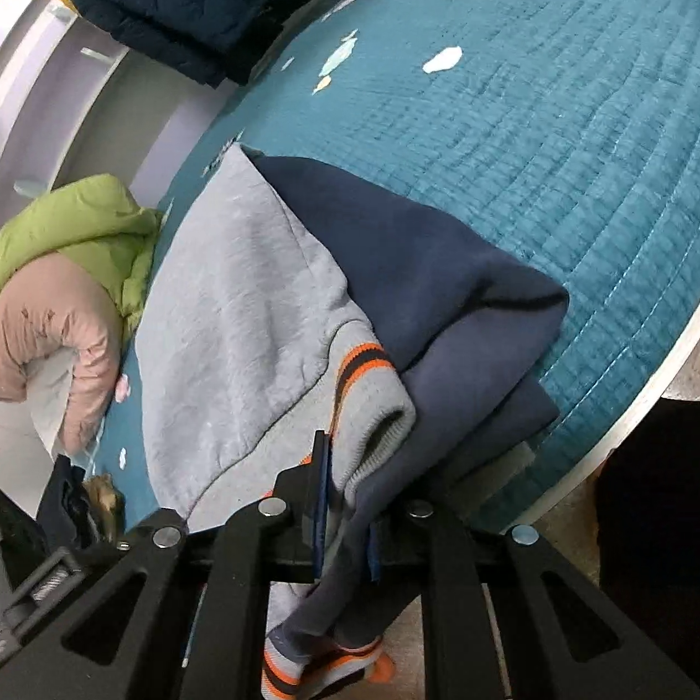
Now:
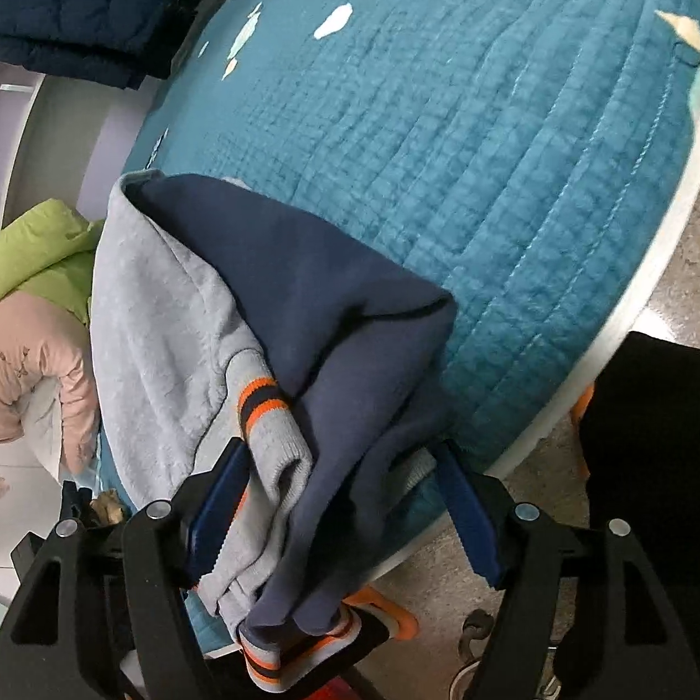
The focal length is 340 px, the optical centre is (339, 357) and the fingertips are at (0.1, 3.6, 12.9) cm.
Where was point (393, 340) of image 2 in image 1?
[508, 326]
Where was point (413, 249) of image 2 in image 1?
[530, 262]
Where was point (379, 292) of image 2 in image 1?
[506, 275]
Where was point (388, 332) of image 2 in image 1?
[503, 319]
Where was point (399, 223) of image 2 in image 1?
[517, 240]
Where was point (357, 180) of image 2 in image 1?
[476, 199]
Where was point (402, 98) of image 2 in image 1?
[517, 138]
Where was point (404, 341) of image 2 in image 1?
[519, 328]
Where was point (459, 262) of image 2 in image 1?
[569, 278]
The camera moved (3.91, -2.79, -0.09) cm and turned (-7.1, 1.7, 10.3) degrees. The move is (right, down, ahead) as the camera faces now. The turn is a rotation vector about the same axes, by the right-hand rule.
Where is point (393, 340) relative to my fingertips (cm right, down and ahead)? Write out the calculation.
Match in image 1: (508, 326)
Lens distortion: too large to triangulate
Estimated depth: about 11.1 cm
Right of the camera = (x - centre x) * depth / focal length = (393 - 339) * 11.1 / 340 = 1.8 cm
Down from the camera = (y - centre y) * depth / focal length = (340 - 357) * 11.1 / 340 = -0.6 cm
Offset = (right, down, depth) - fingertips = (1.8, -0.6, 11.1) - (0.1, 3.6, 12.9) = (1.7, -4.2, -1.8) cm
Between the fingers? no
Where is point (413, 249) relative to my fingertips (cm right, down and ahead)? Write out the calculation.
Match in image 1: (530, 262)
Lens distortion: too large to triangulate
Estimated depth: about 12.2 cm
Right of the camera: about 2.8 cm
Down from the camera: about -4.1 cm
Offset = (right, down, depth) - fingertips = (2.8, -4.1, 12.2) - (0.1, 3.6, 12.9) = (2.7, -7.7, -0.7) cm
Between the fingers? no
